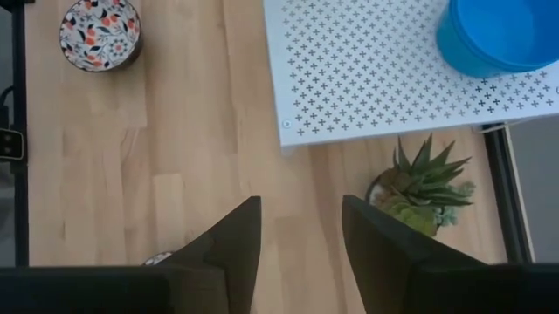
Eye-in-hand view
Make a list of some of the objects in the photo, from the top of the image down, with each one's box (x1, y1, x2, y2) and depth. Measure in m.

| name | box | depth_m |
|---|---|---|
| floral patterned bowl | [59, 0, 142, 72] | 0.448 |
| blue plastic bucket | [437, 0, 559, 78] | 0.272 |
| white perforated metal shelf | [264, 0, 559, 147] | 0.315 |
| green succulent plant | [367, 134, 475, 236] | 0.342 |

